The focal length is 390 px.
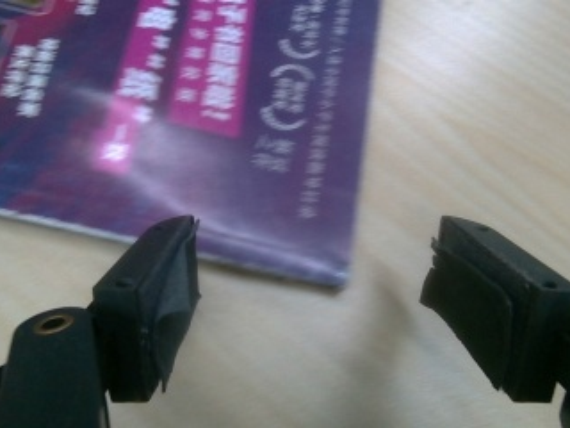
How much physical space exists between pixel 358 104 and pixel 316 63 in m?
0.022

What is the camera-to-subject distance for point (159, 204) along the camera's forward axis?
0.115m

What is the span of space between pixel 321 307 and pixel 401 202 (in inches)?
1.80

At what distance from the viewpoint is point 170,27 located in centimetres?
14.1

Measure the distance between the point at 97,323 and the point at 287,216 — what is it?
0.219 ft

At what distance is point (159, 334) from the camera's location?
0.069m

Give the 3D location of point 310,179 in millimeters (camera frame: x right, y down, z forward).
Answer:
(8, -11, 126)

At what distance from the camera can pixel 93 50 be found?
0.435 ft

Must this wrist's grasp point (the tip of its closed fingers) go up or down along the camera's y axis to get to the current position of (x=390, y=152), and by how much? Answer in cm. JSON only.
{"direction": "up", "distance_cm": 3.0}

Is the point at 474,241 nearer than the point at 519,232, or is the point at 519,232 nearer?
the point at 474,241

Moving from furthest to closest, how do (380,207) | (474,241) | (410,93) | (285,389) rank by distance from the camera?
(410,93), (380,207), (285,389), (474,241)

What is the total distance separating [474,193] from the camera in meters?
0.136

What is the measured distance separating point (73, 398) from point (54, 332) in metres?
0.015

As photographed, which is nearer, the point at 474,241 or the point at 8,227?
the point at 474,241

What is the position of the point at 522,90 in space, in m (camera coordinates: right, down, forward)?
(0.098, -0.051, 0.159)

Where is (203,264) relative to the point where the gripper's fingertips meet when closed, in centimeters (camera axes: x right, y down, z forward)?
(-3.1, 0.6, 0.1)

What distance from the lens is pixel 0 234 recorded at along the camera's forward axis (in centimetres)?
10.6

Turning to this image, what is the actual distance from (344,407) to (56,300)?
0.083 m

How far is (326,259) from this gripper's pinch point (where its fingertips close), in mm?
9

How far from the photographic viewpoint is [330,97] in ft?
0.456

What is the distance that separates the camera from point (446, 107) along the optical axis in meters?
0.150

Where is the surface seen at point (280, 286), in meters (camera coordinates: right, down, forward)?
(-0.001, 0.021, 0.114)

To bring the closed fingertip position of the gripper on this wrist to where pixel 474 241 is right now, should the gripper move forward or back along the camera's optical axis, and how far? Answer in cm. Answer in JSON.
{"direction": "back", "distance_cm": 3.0}

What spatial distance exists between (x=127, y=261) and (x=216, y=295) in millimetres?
42

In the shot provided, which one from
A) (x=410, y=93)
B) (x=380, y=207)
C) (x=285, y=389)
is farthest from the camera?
(x=410, y=93)

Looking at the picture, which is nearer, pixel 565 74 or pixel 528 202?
pixel 528 202

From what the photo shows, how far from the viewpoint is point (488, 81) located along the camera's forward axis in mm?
159
